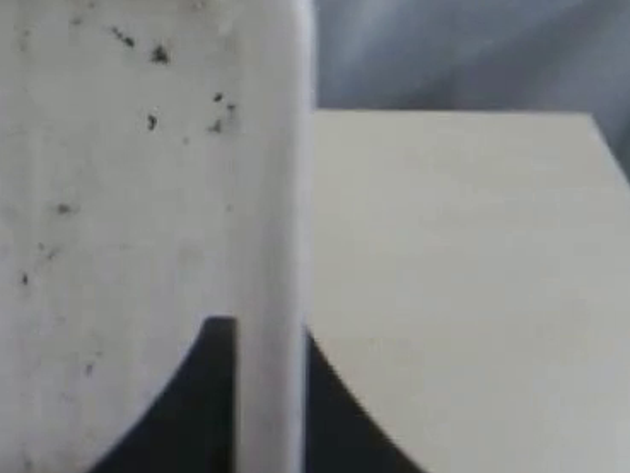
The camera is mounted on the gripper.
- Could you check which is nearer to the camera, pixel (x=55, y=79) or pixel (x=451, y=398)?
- Pixel (x=55, y=79)
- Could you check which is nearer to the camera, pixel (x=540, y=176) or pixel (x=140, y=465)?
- Pixel (x=140, y=465)
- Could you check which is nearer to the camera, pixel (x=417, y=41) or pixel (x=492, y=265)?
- Pixel (x=492, y=265)
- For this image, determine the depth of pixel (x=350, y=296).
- 45.9 centimeters
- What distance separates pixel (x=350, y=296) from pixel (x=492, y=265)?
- 9.7 centimeters
